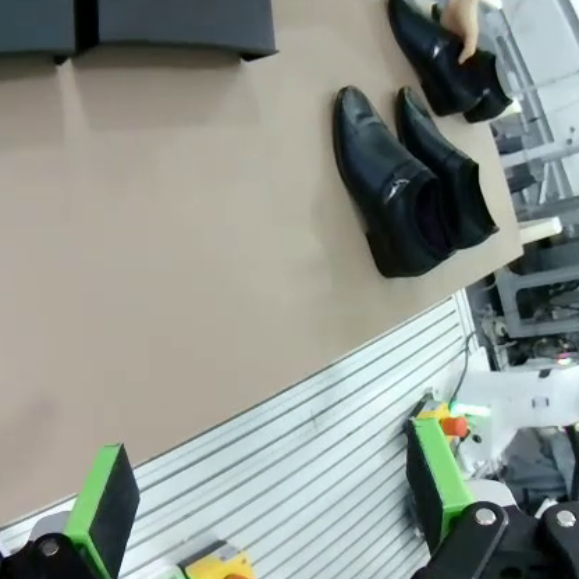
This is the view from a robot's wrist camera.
* **estimated width of the black leather shoe located at (x=394, y=191):** 10.3 centimetres
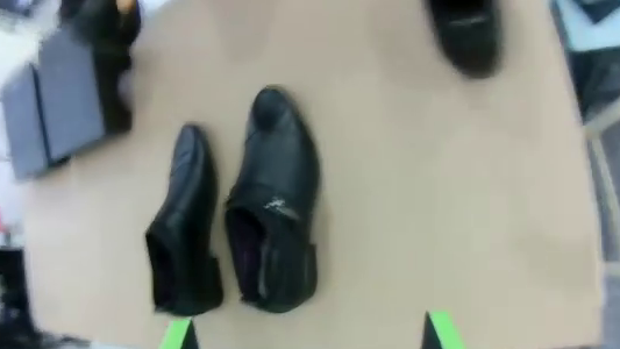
* **estimated width of the black shoe located at (x=271, y=201):** 10.0 centimetres
